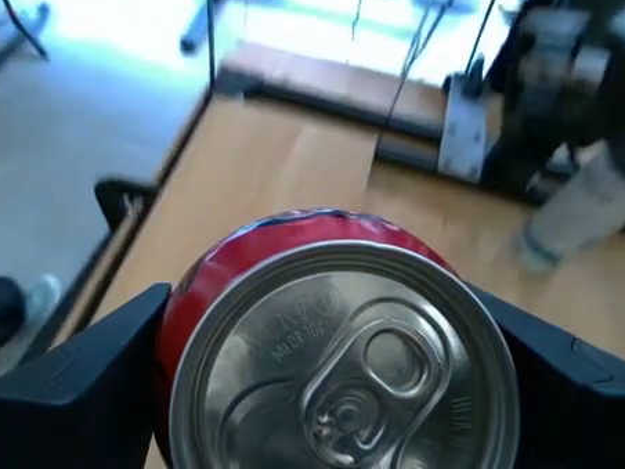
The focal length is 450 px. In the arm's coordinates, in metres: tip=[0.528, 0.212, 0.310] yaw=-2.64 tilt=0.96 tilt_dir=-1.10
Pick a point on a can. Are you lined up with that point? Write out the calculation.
Can: at (335, 357)
Going straight down, the gripper lands at: (295, 302)
Gap right in the picture ~ 0.002 m
Gap up in the picture ~ -0.024 m
Picture right, in the arm's axes = (cos(yaw), sin(yaw)) = (cos(-2.64), sin(-2.64)) = (-0.877, -0.481)
Picture up, in the arm's axes = (-sin(yaw), cos(yaw)) = (0.481, -0.877)
Move = gap right * picture right + gap up * picture up = 0.002 * (-0.877, -0.481) + (-0.024) * (0.481, -0.877) = (-0.013, 0.020) m
Target = tip + move = (0.528, 0.212) + (-0.013, 0.020) = (0.515, 0.232) m
Distance to move = sqrt((-0.013)**2 + 0.020**2) = 0.024 m
Lined up (within 0.02 m)? 0.024 >= 0.02, so no
